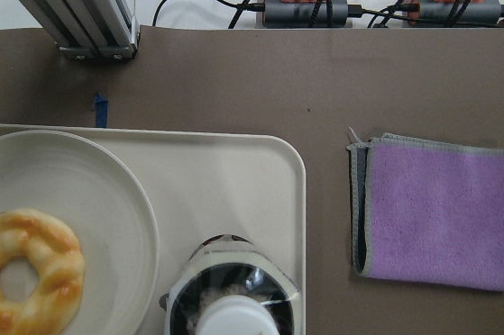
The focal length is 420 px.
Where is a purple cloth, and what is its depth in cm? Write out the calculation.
Position in the image: (432, 214)
Opposite edges: (425, 140), (425, 282)
Apparent span = 282 − 140 = 142 px
Physical span ≈ 11.7 cm
Distance from the camera = focal length × physical span ÷ apparent span = 420 × 11.7 ÷ 142 = 34.6 cm
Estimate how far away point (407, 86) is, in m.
0.380
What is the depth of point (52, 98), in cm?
37.5
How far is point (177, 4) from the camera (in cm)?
50.5
